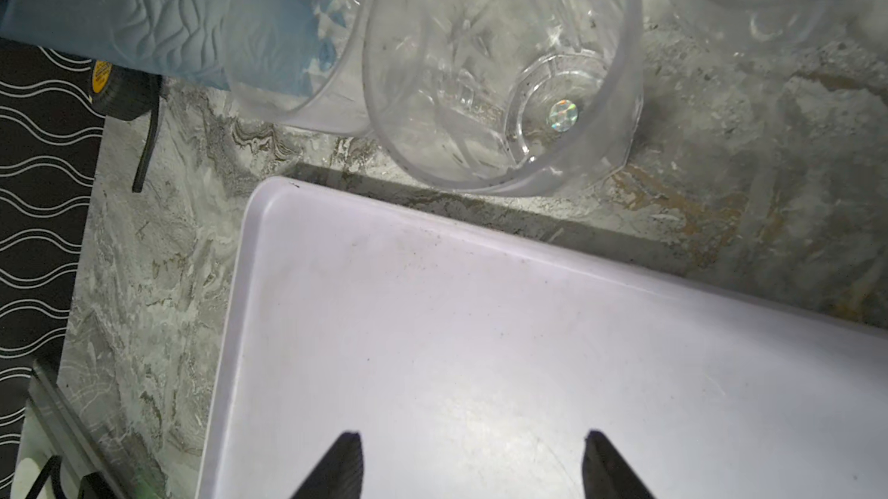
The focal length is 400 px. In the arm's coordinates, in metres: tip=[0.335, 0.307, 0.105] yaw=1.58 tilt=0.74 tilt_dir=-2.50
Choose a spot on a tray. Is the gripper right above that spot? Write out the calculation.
Tray: pixel (846, 456)
Going straight down, the gripper lands at: (574, 375)
Offset right in the image: about 0.090 m
Offset up in the image: about -0.013 m
Image right, in the arm's axes = (cos(yaw), sin(yaw)) = (cos(1.58), sin(1.58)) = (-0.009, 1.000)
Image up, in the arm's axes = (-sin(yaw), cos(yaw)) = (-1.000, -0.009)
Move = offset right * image right + offset up * image up = 0.090 * (-0.009, 1.000) + (-0.013) * (-1.000, -0.009) = (0.012, 0.090) m
Goal = tip + move = (0.335, 0.307) + (0.012, 0.090) = (0.347, 0.397) m
Length of the move = sqrt(0.012^2 + 0.090^2) = 0.091 m
Lined up (within 0.02 m)? 0.091 >= 0.02, so no
